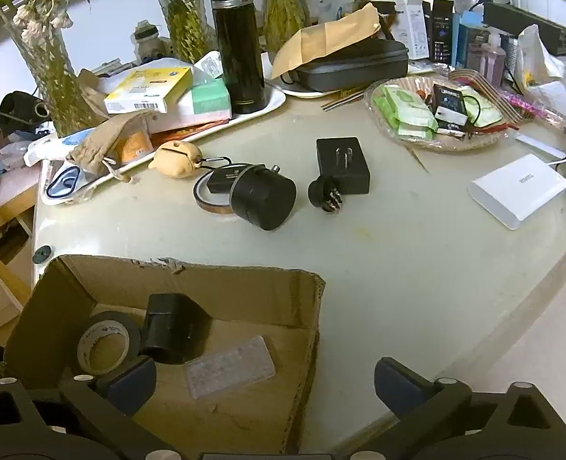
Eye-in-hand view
Seen from the camera, the small round plug seen at 325,195 lies at a depth of 0.362 metres.
The straight-line distance between the wicker dish seen at 433,143 and the yellow case seen at 175,155 is 0.343 metres.
From where the picture was taken, the cardboard box seen at 188,278 is about 0.253 metres away.
Between the black tape roll seen at 108,341 and the point at 330,136, the object deeper in the scene is the point at 330,136.
The white power bank seen at 515,190 is at a depth of 0.350 metres.
Between the yellow case seen at 175,155 and the black cylinder seen at 264,201, the greater distance from the camera belongs to the yellow case.
Looking at the black adapter block seen at 174,327 and the black plug block seen at 342,165, the camera sits closer to the black adapter block.
From the cardboard box seen at 188,278 to the black plug block seen at 342,165 it is 0.224 metres.
